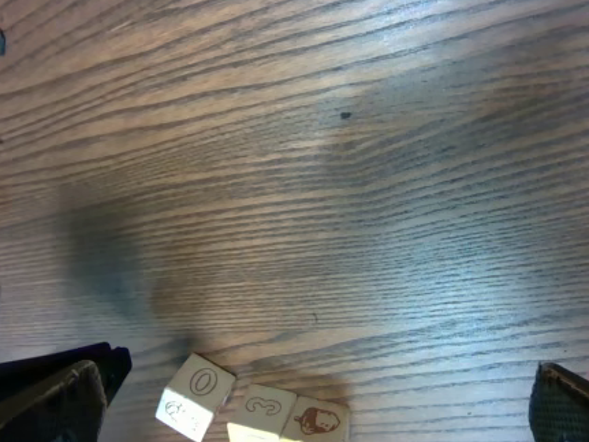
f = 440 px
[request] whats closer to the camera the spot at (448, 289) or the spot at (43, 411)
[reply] the spot at (43, 411)
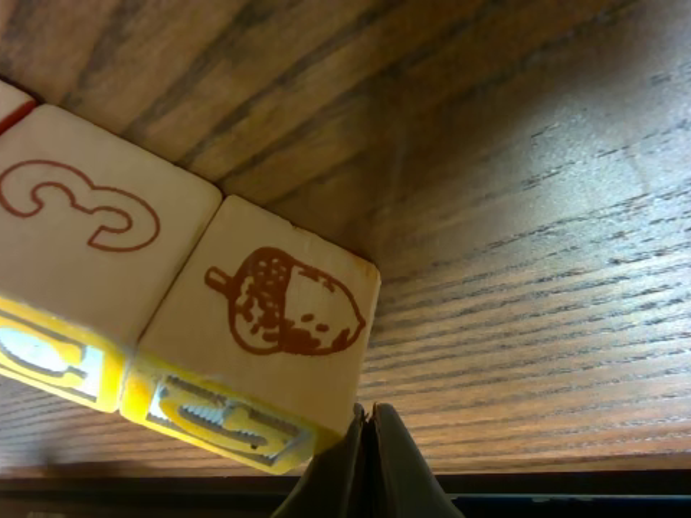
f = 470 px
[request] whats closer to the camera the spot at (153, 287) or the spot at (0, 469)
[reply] the spot at (153, 287)
